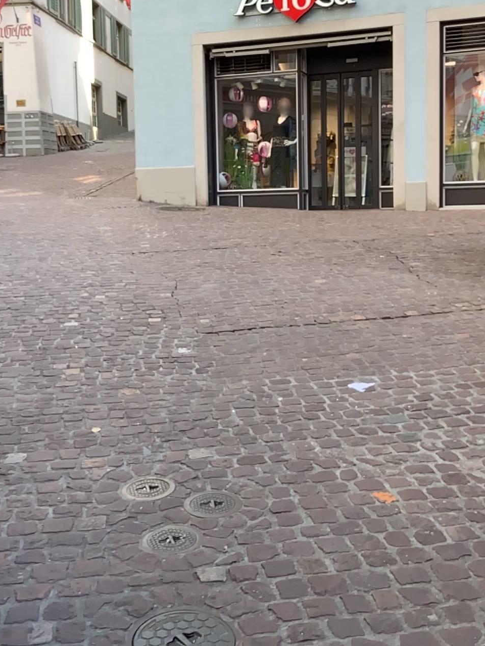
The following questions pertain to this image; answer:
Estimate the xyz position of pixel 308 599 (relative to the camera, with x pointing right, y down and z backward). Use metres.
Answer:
(0.19, 0.79, -2.40)

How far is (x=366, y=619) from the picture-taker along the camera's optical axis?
2.31 meters

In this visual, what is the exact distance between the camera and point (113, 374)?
447cm

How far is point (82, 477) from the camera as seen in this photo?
3203mm

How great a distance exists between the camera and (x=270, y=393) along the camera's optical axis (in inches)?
163

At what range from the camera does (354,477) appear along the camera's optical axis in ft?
10.4

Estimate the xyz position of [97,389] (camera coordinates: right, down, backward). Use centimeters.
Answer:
(-74, 34, -422)

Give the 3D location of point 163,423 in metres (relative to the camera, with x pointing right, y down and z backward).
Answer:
(-0.36, 0.46, -3.77)

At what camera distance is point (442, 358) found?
4579 millimetres

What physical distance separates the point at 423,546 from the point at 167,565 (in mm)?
814

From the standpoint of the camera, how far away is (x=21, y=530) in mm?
2787

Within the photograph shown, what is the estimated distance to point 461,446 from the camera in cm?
343

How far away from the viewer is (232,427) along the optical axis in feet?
12.2
